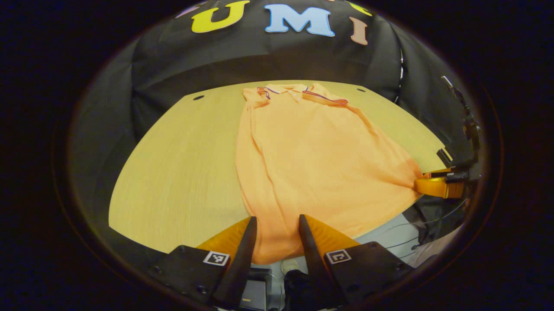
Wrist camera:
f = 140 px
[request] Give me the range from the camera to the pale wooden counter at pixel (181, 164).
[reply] 8.8 inches.
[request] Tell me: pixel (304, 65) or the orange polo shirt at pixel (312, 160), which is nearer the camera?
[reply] The orange polo shirt at pixel (312, 160).
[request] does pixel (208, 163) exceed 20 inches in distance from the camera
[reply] No.
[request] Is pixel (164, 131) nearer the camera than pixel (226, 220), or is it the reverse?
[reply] Pixel (226, 220).
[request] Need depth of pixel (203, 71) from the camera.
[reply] 21.1 inches.
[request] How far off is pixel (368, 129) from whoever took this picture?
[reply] 11.1 inches.
